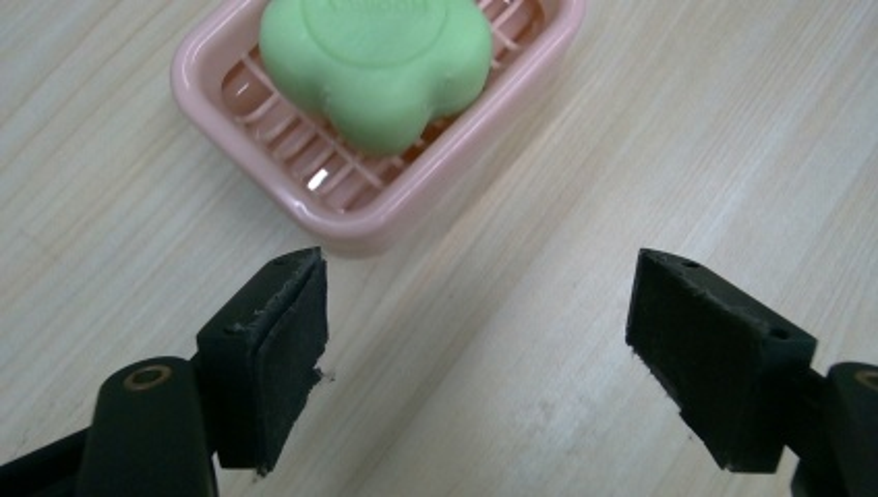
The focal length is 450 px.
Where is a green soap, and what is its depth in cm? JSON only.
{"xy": [379, 63], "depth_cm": 11.6}
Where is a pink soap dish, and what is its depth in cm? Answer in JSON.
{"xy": [288, 145], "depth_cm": 15.1}
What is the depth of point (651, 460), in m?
0.157
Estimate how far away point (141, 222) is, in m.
0.157
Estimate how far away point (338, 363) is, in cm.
15.5
